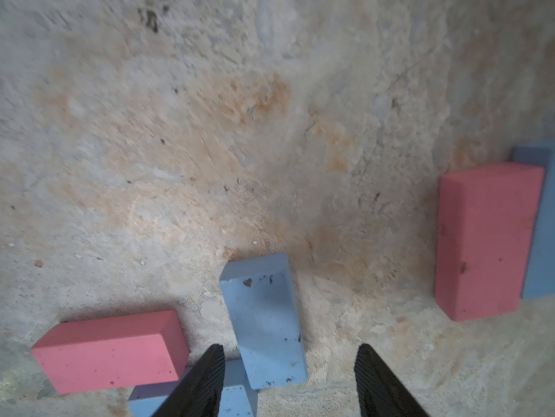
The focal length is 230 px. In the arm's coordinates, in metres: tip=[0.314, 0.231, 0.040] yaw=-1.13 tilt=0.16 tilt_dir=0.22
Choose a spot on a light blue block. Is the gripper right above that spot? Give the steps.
Light blue block: pixel (263, 322)
Spot straight below the gripper: (288, 330)
Offset right in the image ≈ -0.011 m
Offset up in the image ≈ 0.004 m
Image right, in the arm's axes = (cos(yaw), sin(yaw)) = (cos(-1.13), sin(-1.13)) = (0.427, -0.904)
Image up, in the arm's axes = (-sin(yaw), cos(yaw)) = (0.904, 0.427)
Move = offset right × image right + offset up × image up = -0.011 × (0.427, -0.904) + 0.004 × (0.904, 0.427) = (-0.001, 0.012) m
Target = tip + move = (0.314, 0.231) + (-0.001, 0.012) = (0.313, 0.243) m
Distance to move = √((-0.001)² + 0.012²) = 0.012 m
Lined up (within 0.02 m)? 0.012 < 0.02, so yes
